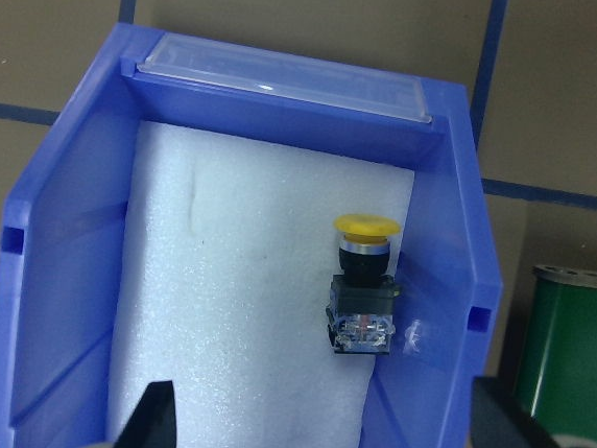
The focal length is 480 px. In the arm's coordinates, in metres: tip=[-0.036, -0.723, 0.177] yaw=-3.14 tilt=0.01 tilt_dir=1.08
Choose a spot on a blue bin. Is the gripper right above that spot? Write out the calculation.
Blue bin: pixel (64, 215)
Going straight down, the gripper lands at: (302, 281)
Gap right in the image ~ -0.112 m
Gap up in the image ~ 0.051 m
Image right, in the arm's axes = (cos(yaw), sin(yaw)) = (cos(-3.14), sin(-3.14)) = (-1.000, -0.002)
Image up, in the arm's axes = (-sin(yaw), cos(yaw)) = (0.002, -1.000)
Move = gap right * image right + gap up * image up = -0.112 * (-1.000, -0.002) + 0.051 * (0.002, -1.000) = (0.112, -0.051) m
New position = tip + move = (-0.036, -0.723) + (0.112, -0.051) = (0.076, -0.774) m
Distance to move = sqrt(0.112**2 + (-0.051)**2) = 0.123 m
Lined up (within 0.02 m)? 0.123 >= 0.02, so no
